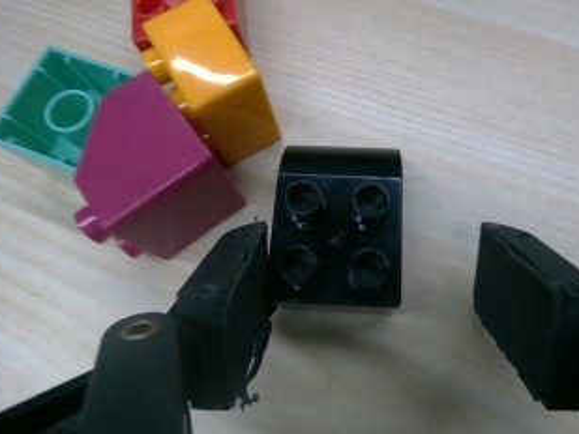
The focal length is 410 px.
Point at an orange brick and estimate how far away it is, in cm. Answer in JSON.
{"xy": [208, 79], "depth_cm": 10.0}
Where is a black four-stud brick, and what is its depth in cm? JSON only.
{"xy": [338, 229], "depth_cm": 9.1}
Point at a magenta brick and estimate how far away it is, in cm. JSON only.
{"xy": [152, 176], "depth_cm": 9.4}
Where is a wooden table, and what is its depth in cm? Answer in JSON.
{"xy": [549, 113], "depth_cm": 12.9}
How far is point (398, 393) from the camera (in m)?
0.11
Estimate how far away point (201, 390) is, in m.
0.07
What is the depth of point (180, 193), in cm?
9.8
